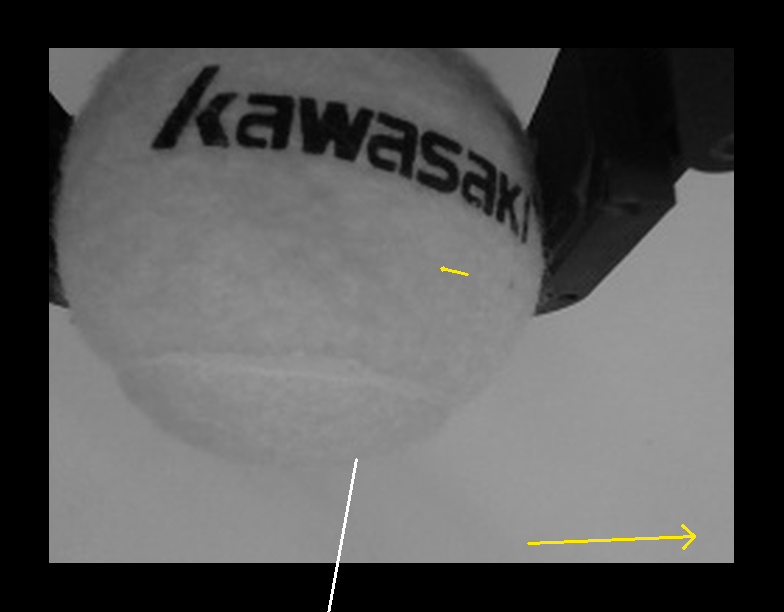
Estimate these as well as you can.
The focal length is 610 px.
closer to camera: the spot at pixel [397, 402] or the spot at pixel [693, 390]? Comparing how far the spot at pixel [397, 402] and the spot at pixel [693, 390] are from the camera, the nearer is the spot at pixel [397, 402].
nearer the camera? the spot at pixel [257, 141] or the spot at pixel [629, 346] Looking at the spot at pixel [257, 141] and the spot at pixel [629, 346], what sits nearer the lens is the spot at pixel [257, 141].
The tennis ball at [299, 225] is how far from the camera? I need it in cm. The camera is separated from the tennis ball at [299, 225] by 6.2 cm.
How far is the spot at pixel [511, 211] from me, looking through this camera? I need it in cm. The distance between the lens and the spot at pixel [511, 211] is 7.4 cm.
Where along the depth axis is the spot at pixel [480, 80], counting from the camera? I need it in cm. The spot at pixel [480, 80] sits 7.7 cm from the camera.
